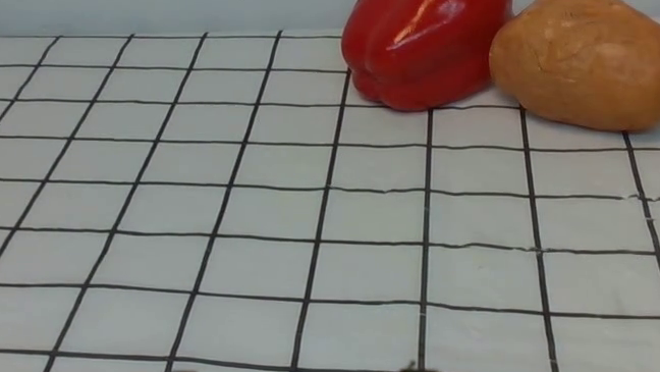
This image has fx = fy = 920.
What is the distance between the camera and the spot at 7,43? 57.2 centimetres.
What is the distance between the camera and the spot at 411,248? 39.6 centimetres.
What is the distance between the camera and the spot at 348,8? 57.1 centimetres.
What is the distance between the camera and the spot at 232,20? 58.0 centimetres.
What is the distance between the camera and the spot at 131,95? 51.4 centimetres.
